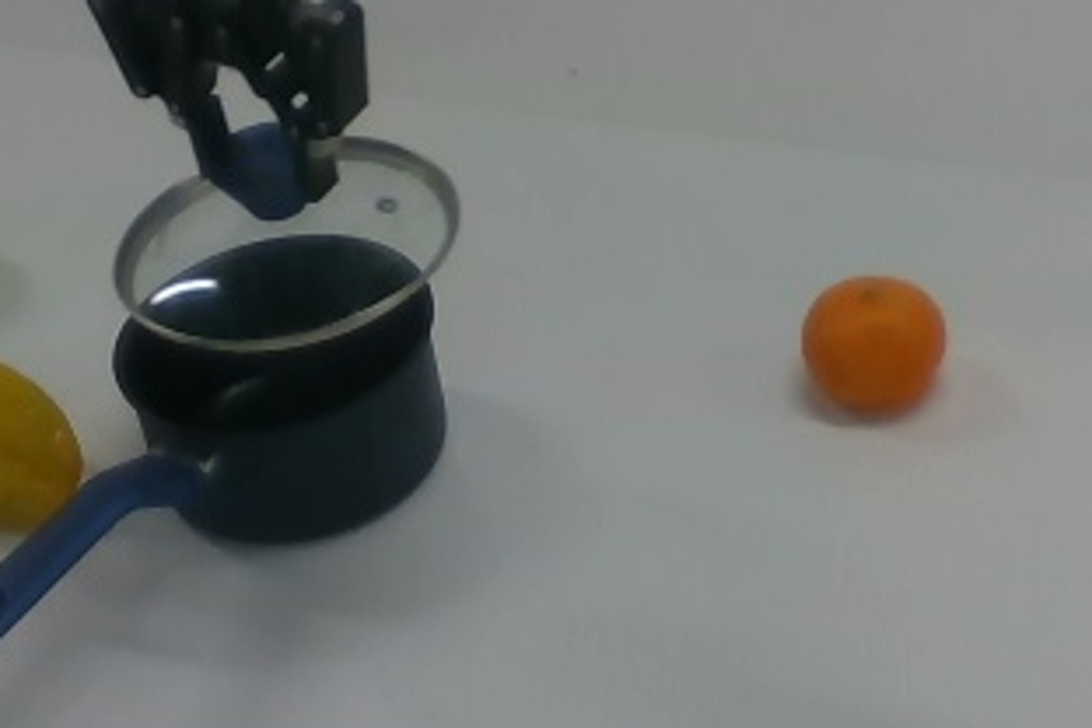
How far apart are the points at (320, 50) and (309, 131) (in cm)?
5.3
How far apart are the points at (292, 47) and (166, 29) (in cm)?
5.7
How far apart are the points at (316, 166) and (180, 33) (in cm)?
8.8
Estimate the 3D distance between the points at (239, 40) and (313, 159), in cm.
7.1
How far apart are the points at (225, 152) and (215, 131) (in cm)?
1.4
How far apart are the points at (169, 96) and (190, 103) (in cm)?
1.1
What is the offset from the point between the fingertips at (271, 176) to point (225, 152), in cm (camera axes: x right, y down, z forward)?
-2.3, -1.2, 1.3
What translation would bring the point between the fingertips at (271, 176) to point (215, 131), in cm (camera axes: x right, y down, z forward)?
-2.7, -2.2, 0.3
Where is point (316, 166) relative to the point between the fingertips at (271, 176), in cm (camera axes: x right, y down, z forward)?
2.5, -0.4, -3.4
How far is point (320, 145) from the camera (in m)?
0.97
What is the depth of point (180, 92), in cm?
99.0
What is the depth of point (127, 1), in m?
0.98
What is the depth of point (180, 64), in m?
0.97
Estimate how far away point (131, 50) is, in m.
0.99
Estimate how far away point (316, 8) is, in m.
0.93
